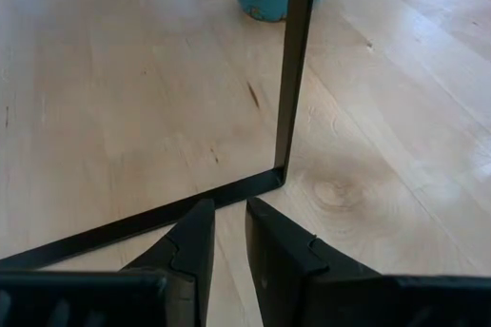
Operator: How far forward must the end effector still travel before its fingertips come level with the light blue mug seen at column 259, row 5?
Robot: 154 millimetres
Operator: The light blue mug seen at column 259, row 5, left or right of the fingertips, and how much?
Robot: 30 millimetres right
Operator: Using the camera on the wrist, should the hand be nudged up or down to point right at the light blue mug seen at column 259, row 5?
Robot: Up
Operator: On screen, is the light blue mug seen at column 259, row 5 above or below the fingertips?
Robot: Above
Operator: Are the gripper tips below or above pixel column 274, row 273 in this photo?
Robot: Above
